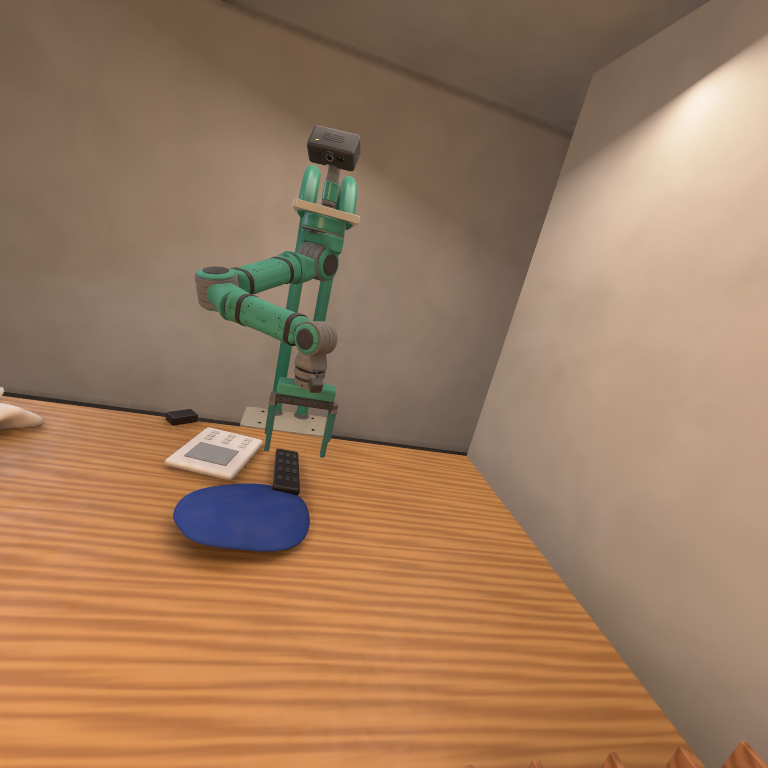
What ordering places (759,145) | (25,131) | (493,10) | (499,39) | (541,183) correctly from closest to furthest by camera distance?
1. (759,145)
2. (493,10)
3. (499,39)
4. (25,131)
5. (541,183)

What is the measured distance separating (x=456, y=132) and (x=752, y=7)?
1.524m

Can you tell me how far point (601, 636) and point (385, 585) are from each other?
15.84 inches

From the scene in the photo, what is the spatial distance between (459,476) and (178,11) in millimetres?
2682

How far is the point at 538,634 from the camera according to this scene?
66.2 centimetres

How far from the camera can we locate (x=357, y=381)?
9.199 feet

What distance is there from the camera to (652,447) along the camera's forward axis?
1148 millimetres

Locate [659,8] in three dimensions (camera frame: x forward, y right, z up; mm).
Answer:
(1383, 999, 1362)

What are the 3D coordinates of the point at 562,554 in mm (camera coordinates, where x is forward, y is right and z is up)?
(1419, 664, -634)

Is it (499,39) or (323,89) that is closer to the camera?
(499,39)

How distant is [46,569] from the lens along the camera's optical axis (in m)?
0.564

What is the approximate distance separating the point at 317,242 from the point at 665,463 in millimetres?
1283

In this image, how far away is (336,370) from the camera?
2.748 m

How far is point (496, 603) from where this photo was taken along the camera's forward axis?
2.317 ft

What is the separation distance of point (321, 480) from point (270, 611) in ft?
1.266

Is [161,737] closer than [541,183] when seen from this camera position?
Yes

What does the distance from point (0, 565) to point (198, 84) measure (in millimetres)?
2478

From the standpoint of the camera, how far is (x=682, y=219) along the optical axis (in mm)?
1176

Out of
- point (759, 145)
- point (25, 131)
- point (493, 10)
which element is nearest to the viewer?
point (759, 145)

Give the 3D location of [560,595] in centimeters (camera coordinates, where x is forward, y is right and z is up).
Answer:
(76.6, 35.4, -42.5)

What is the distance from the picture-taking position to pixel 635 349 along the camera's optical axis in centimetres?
126.1

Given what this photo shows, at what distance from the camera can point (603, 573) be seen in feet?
4.065

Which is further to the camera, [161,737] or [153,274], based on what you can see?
[153,274]
